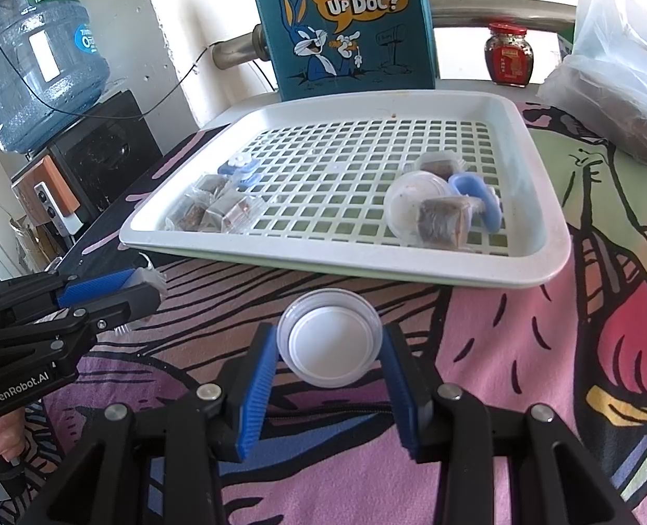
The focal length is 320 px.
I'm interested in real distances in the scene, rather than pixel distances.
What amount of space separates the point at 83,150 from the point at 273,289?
44.1 cm

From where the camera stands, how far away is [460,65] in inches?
18.24

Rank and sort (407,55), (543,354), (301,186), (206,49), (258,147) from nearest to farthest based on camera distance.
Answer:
(543,354) < (301,186) < (258,147) < (407,55) < (206,49)

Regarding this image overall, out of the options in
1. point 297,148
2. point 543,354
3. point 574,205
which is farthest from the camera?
point 297,148

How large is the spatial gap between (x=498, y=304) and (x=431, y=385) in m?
0.09

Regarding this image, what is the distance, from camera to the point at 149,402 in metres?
0.15

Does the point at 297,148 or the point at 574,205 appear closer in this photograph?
the point at 574,205

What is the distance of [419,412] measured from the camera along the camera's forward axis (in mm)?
71

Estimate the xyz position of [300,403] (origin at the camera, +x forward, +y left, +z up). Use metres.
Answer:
(0.139, 0.011, -0.066)

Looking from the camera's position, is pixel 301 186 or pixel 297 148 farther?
pixel 297 148

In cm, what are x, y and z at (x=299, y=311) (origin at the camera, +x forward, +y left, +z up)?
(13.3, 1.0, -2.1)

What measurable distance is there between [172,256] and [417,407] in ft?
0.76

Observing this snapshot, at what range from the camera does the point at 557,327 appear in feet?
0.41

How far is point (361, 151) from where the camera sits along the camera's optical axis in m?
0.27

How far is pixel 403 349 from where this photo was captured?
0.10 meters

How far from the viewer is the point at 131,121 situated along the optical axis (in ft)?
1.54

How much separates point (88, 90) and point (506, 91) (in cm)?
66.6

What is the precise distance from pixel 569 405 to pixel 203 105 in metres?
0.66

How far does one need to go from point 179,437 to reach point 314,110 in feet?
1.17

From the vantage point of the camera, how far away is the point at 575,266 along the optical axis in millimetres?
145

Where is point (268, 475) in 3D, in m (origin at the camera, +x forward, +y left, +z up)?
(0.115, 0.024, -0.093)

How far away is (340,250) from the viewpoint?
14.9 cm

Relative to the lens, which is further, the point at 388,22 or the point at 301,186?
the point at 388,22
